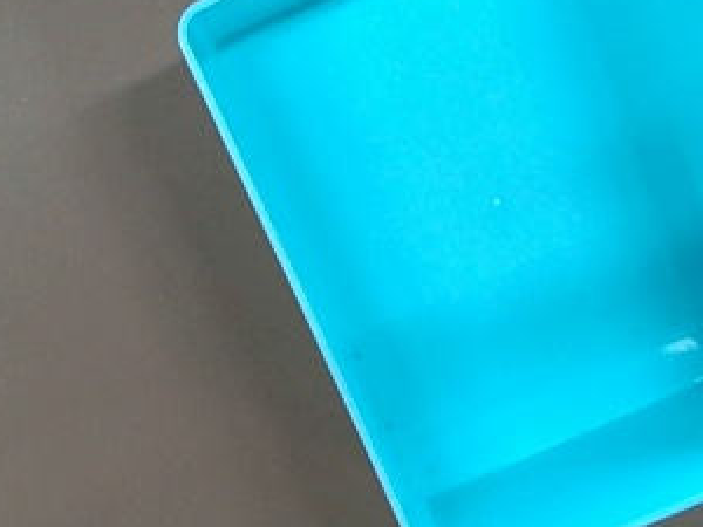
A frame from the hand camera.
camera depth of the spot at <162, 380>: 52.5 centimeters
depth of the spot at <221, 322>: 52.3 centimeters
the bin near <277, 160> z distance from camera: 50.9 centimeters
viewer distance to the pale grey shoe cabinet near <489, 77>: no pale grey shoe cabinet visible
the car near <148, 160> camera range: can't see any car
